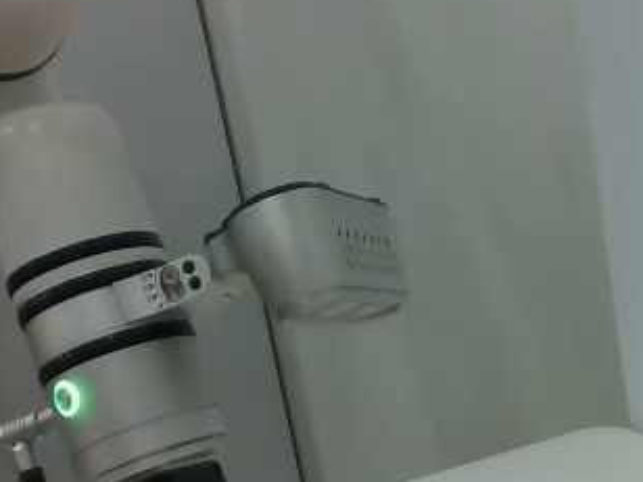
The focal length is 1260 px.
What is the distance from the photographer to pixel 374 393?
1.910 metres

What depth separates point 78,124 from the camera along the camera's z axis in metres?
0.477

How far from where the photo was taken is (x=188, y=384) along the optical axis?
0.448 meters

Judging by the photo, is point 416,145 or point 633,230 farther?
point 416,145

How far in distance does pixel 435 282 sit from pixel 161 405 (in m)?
1.183

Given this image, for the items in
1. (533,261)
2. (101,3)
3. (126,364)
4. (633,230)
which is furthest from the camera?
(101,3)

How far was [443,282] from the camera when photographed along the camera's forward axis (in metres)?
1.582

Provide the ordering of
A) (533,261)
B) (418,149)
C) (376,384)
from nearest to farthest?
(533,261), (418,149), (376,384)

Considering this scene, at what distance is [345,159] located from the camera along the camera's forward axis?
6.010 ft

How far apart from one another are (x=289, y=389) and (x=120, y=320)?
1.938m

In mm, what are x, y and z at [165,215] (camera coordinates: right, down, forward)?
(-285, -45, 2364)

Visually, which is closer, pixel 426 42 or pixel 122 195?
pixel 122 195

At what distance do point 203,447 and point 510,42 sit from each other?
93.6 cm

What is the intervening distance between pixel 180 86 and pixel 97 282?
6.388ft

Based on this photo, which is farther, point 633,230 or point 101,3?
point 101,3

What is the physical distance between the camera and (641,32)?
0.818m

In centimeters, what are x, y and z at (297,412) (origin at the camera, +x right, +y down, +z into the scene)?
(-4.6, 32.0, 235.4)

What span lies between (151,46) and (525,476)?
5.402 feet

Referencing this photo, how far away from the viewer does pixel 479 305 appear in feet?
4.898

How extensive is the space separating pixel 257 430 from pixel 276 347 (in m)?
0.167

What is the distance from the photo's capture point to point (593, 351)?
1.255 meters

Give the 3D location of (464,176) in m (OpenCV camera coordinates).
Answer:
(0.165, -0.075, 1.464)

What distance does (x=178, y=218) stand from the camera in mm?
2371
